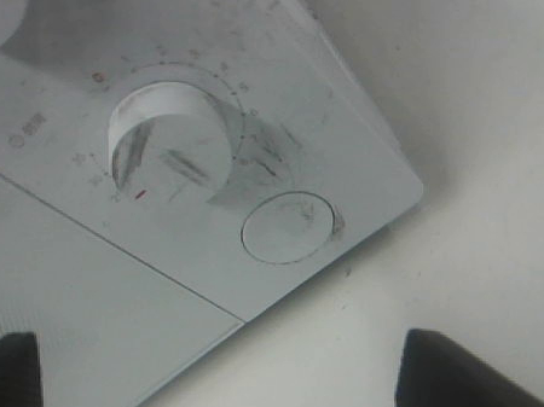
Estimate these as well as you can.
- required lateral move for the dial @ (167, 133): left
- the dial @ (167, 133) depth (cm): 17.1
